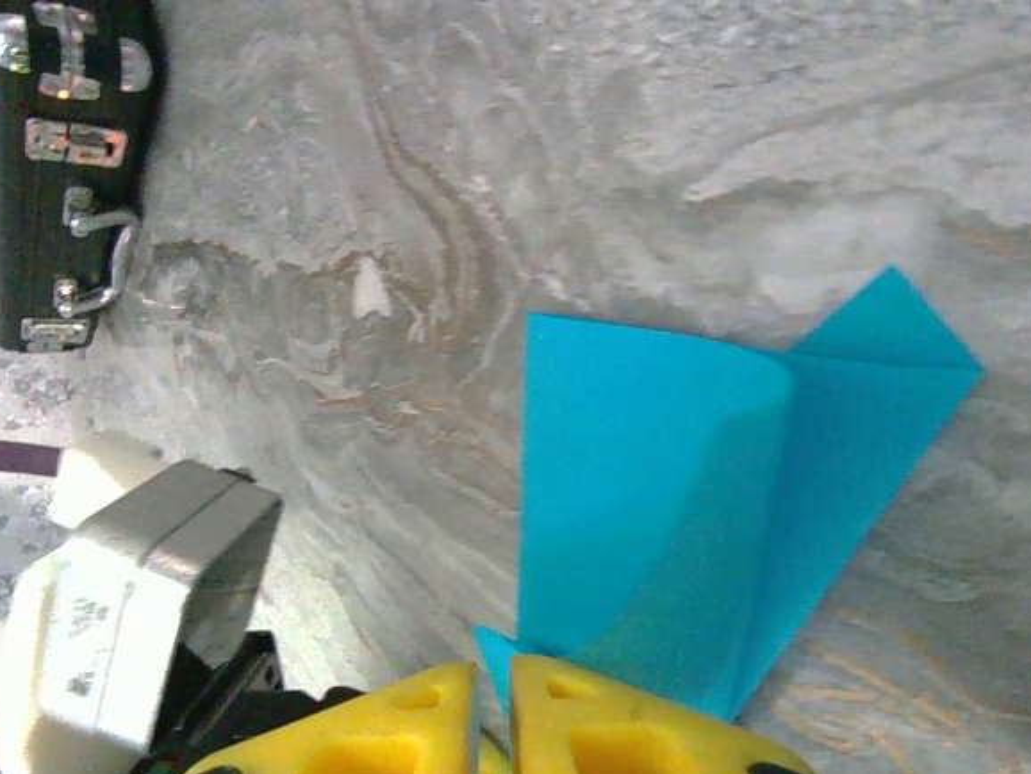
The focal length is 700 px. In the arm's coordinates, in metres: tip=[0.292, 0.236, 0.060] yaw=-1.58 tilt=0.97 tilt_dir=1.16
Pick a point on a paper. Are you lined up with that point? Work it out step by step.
Paper: pixel (646, 482)
Spot straight below the gripper: (698, 614)
Error right in the picture ≈ -0.011 m
Error up in the picture ≈ 0.022 m
Picture right, in the arm's axes = (cos(yaw), sin(yaw)) = (cos(-1.58), sin(-1.58)) = (-0.009, -1.000)
Picture up, in the arm's axes = (-sin(yaw), cos(yaw)) = (1.000, -0.009)
Move = error right · picture right + error up · picture up = -0.011 · (-0.009, -1.000) + 0.022 · (1.000, -0.009) = (0.022, 0.011) m
New position = tip + move = (0.292, 0.236) + (0.022, 0.011) = (0.314, 0.247) m
Distance to move = √(0.022² + 0.011²) = 0.025 m
Lined up (within 0.02 m)? 0.025 ≥ 0.02, so no
